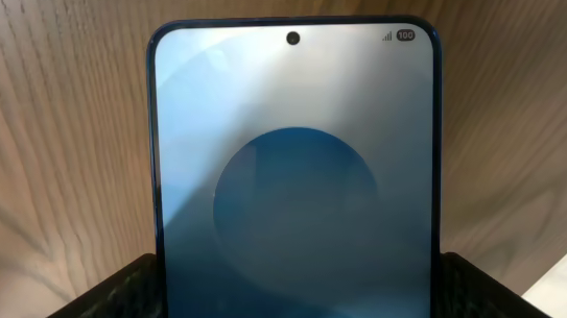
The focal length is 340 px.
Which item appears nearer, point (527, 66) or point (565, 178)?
point (527, 66)

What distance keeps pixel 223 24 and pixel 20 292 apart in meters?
0.337

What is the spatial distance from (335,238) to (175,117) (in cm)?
5.0

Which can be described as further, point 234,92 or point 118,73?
point 118,73

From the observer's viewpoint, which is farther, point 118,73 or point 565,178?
point 565,178

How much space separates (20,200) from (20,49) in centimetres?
11.3

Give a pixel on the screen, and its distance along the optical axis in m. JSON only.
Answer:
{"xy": [294, 124], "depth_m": 0.082}

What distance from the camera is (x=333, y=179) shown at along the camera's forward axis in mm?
84

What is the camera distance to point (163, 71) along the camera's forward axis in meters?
0.080

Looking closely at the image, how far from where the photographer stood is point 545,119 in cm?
24.3

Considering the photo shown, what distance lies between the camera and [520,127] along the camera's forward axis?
24.5 cm

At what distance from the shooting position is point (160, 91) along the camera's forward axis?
8.1cm

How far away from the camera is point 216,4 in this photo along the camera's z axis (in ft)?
0.542

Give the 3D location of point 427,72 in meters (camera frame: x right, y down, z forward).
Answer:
(0.034, -0.021, 0.079)

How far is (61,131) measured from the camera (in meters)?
0.200

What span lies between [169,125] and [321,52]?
0.131 ft

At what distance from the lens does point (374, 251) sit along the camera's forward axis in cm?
8.6

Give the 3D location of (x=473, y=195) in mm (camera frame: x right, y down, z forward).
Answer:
(166, 32, 291)
